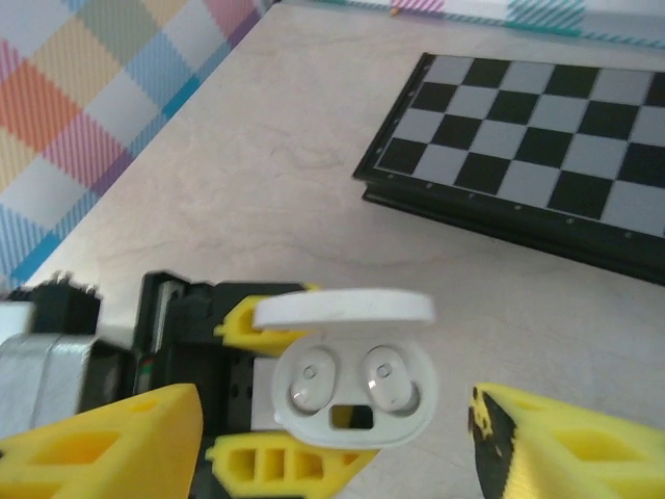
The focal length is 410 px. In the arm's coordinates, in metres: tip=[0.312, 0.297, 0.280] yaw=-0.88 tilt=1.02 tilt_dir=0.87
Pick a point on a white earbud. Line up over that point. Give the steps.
White earbud: at (313, 387)
Where the gripper would land: (381, 432)
Error right in the picture ≈ -0.023 m
Error up in the picture ≈ 0.015 m
Picture right, in the arm's axes = (cos(yaw), sin(yaw)) = (cos(-0.88), sin(-0.88)) = (0.637, -0.771)
Picture up, in the arm's axes = (-sin(yaw), cos(yaw)) = (0.771, 0.637)
Move = error right × picture right + error up × picture up = -0.023 × (0.637, -0.771) + 0.015 × (0.771, 0.637) = (-0.003, 0.027) m
New position = tip + move = (0.312, 0.297) + (-0.003, 0.027) = (0.309, 0.324) m
Length of the move = √((-0.003)² + 0.027²) = 0.027 m
Lined up before the move (within 0.02 m)? 0.027 ≥ 0.02, so no
